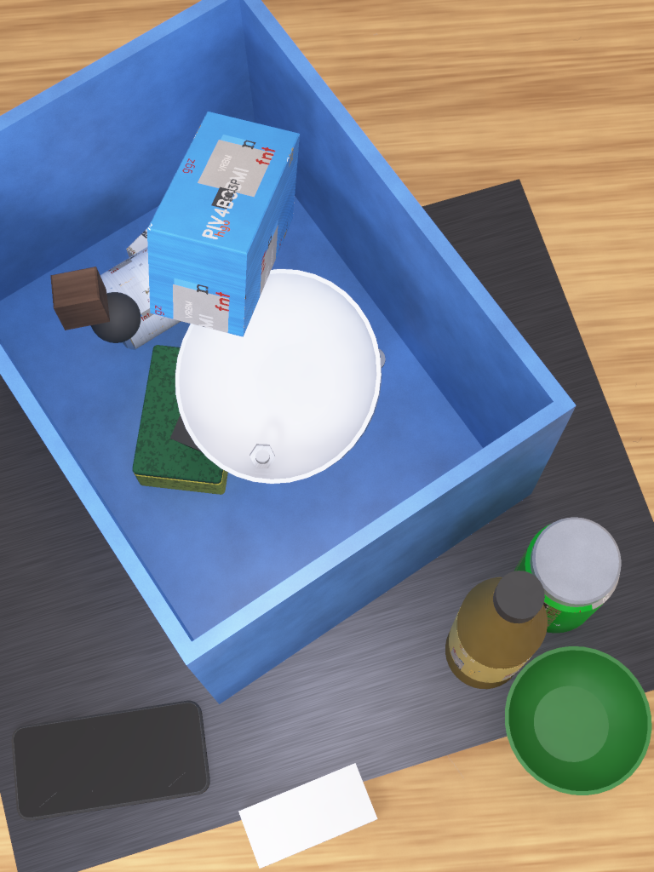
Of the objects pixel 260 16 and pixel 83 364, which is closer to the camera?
pixel 260 16

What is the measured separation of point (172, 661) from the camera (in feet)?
3.395

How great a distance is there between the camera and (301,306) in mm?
973

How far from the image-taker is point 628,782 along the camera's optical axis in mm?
1002

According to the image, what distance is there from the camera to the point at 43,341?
1115 mm

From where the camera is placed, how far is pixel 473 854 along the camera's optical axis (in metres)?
0.988

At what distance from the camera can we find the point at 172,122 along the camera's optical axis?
1.052 m

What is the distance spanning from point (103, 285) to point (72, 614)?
260 mm

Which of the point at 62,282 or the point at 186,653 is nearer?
the point at 186,653

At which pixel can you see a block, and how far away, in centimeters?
[80,298], 98.0 centimeters

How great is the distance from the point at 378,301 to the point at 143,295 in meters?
0.196

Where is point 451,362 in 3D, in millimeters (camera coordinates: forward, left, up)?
(1019, -96, 57)

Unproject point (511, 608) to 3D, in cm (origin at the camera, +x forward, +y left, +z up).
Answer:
(81.1, -11.3, -10.6)

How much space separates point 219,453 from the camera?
956 mm

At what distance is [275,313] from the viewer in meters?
0.980

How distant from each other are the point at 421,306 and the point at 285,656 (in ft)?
0.943

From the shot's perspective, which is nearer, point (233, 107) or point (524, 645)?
point (524, 645)

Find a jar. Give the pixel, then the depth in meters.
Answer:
(572, 570), 0.933 meters

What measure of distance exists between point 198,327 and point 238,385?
5.6 centimetres
